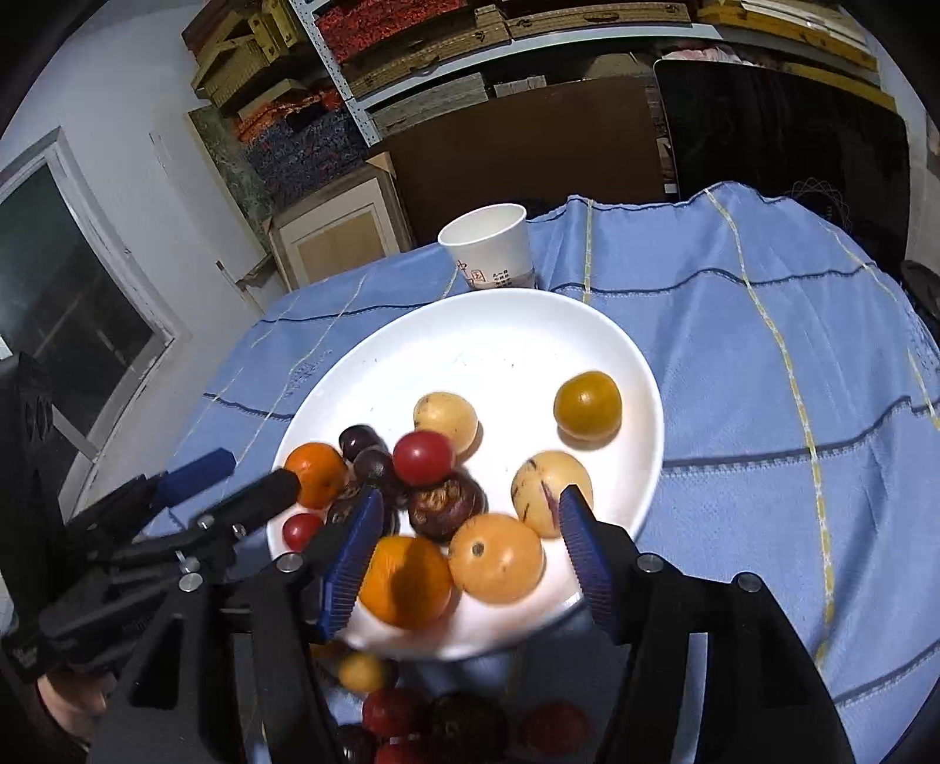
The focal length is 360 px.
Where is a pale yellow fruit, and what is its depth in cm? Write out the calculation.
Pixel: (540, 481)
Edges: (519, 518), (582, 465)
Size in pixels = sqrt((582 - 519)^2 + (518 - 465)^2) = 82 px
Real size: about 3.6 cm
Depth = focal length * real size / size in pixels = 360 * 3.6 / 82 = 15.8 cm
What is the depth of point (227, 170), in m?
1.011
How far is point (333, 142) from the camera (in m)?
1.011
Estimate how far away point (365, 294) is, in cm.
44.1
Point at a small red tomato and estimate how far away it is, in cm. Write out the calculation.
Pixel: (422, 457)
Edges: (392, 458), (455, 458)
Size in pixels = 455 - 392 = 63 px
Real size: about 3.2 cm
Depth = focal length * real size / size in pixels = 360 * 3.2 / 63 = 18.3 cm
